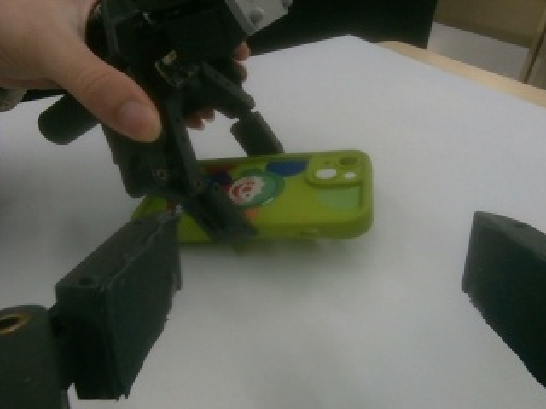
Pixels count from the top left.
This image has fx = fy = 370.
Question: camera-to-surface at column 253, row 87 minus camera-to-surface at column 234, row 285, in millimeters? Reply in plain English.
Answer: With the surface at column 234, row 285 set to zero depth, the surface at column 253, row 87 sits at 227 mm.

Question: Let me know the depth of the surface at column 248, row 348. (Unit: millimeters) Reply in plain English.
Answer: The surface at column 248, row 348 appears at a camera distance of 188 mm.

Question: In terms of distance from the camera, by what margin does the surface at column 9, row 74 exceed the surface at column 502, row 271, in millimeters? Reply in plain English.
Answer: How much farther the surface at column 9, row 74 is than the surface at column 502, row 271 from the camera: 97 mm.

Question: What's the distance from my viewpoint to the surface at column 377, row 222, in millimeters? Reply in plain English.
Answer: Relative to the camera, the surface at column 377, row 222 sits at a depth of 255 mm.

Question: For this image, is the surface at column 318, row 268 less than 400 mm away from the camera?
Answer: yes

